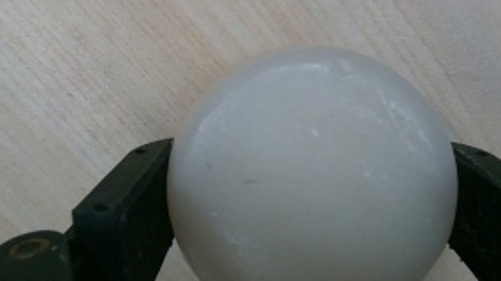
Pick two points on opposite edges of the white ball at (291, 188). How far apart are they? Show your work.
True size: about 6.1 cm
Opposite edges: (169, 188), (456, 188)
Apparent size = 456 - 169 = 287 px
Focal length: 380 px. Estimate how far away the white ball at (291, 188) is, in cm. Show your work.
Depth = focal length * true size / apparent size = 380 * 6.1 / 287 = 8.1 cm
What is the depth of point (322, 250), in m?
0.077
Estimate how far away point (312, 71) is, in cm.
7.6
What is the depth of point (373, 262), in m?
0.078
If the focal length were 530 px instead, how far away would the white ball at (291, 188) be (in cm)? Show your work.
Depth = focal length * true size / apparent size = 530 * 6.1 / 287 = 11.3 cm
